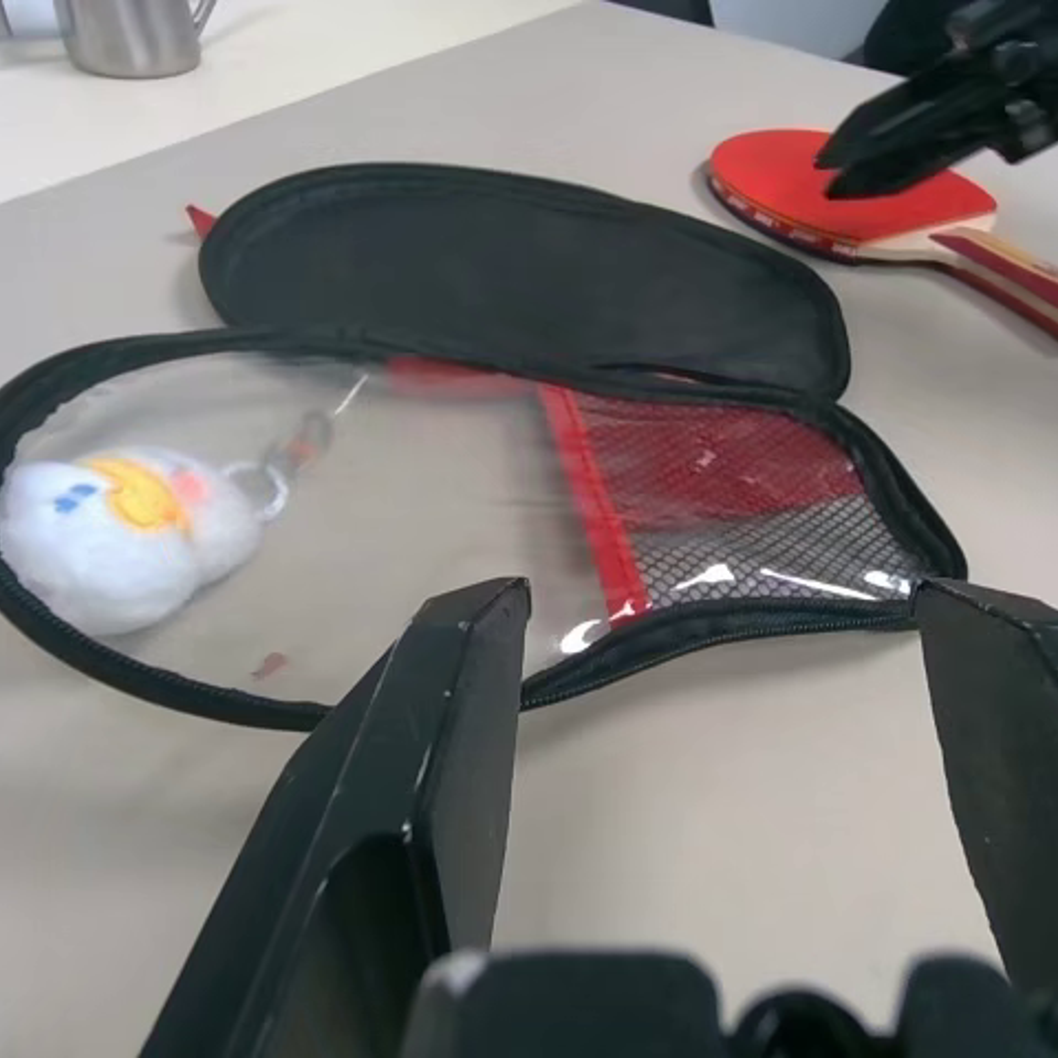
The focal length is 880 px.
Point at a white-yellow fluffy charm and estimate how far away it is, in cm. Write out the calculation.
Pixel: (100, 510)
Opposite edges: (6, 558), (259, 520)
Size in the image = sqrt((259 - 6)^2 + (558 - 520)^2) = 256 px
Actual size ≈ 6.2 cm
Distance from the camera = focal length * actual size / size in the image = 880 * 6.2 / 256 = 21.3 cm
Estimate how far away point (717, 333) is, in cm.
37.2
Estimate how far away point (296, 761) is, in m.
0.066
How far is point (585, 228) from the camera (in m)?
0.432
